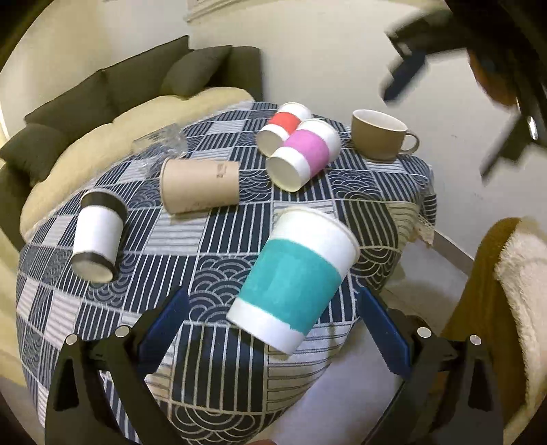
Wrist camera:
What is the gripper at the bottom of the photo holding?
Nothing, its fingers are open
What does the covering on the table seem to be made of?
It seems to be made of printed fabric.
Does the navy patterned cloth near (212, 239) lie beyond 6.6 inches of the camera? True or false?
True.
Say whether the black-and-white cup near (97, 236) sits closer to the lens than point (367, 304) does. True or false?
False.
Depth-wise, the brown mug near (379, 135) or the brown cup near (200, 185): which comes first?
The brown cup.
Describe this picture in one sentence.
Several cups, some with colored bands, lie and stand on a navy-and-white patterned cloth, with dark gripper fingers in the foreground and a sofa in the background.
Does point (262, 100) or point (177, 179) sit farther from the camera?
Point (262, 100).
